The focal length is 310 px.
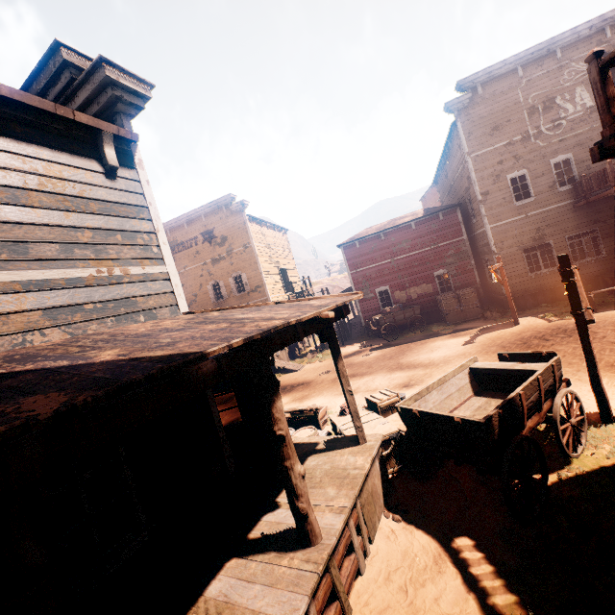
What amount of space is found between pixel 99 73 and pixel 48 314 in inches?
146

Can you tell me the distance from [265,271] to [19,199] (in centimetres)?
1950

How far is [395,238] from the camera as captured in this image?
69.8 ft

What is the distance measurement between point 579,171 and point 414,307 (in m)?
10.6

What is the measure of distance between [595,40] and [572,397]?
19.5m

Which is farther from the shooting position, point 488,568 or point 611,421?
point 611,421

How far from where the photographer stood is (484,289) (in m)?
21.4

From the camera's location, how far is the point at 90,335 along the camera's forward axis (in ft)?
11.8

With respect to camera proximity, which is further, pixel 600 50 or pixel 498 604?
pixel 600 50

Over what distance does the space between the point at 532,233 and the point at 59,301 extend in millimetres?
20092

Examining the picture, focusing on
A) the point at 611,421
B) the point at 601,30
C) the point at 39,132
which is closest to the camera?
the point at 39,132

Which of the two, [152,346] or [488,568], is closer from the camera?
[152,346]

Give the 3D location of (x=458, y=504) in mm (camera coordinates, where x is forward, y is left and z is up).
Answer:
(5082, -2501, -3248)

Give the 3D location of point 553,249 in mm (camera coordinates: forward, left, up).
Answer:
(16234, -12962, 3069)

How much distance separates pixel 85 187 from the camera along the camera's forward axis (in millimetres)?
4184

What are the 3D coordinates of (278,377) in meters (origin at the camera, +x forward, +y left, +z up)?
(18.25, 1.74, -4.13)

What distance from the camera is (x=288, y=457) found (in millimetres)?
3746

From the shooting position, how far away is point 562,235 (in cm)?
1606

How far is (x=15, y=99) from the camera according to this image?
3531 millimetres

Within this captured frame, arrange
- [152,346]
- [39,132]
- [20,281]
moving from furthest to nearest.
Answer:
[39,132] → [20,281] → [152,346]

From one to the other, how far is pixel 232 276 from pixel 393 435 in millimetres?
18925

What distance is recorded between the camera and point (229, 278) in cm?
2312

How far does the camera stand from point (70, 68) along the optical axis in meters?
5.04
